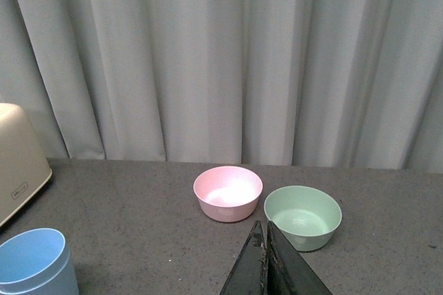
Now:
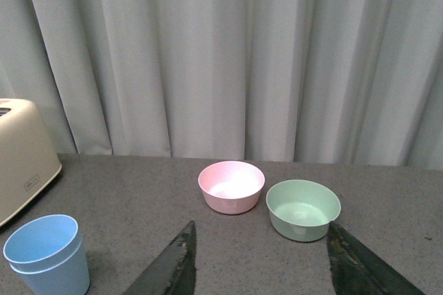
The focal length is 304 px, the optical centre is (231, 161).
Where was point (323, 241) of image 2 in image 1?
[324, 250]
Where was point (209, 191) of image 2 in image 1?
[205, 198]
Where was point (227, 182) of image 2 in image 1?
[223, 188]
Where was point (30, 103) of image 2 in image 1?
[16, 107]
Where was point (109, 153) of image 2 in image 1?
[101, 157]
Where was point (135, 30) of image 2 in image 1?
[126, 31]
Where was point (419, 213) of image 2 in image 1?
[421, 219]
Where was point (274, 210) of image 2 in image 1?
[272, 218]
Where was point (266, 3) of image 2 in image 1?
[263, 2]
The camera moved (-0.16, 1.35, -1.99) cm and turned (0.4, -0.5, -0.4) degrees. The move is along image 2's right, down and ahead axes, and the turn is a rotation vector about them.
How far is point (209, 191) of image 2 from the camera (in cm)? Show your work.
Match in image 1: (205, 198)
Lens distortion: small
Corrected for the turn = (205, 198) rotated by (-0.4, 0.5, 0.4) degrees = (207, 200)
Shift in y = 200 − 191 = 9 px, too small to triangulate
Estimated depth ≈ 57.7 cm
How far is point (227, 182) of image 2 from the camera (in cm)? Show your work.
Match in image 1: (223, 188)
Lens distortion: small
Corrected for the turn = (223, 188) rotated by (-0.4, 0.5, 0.4) degrees = (225, 190)
Shift in y = 190 − 182 = 8 px, too small to triangulate
Estimated depth ≈ 60.5 cm
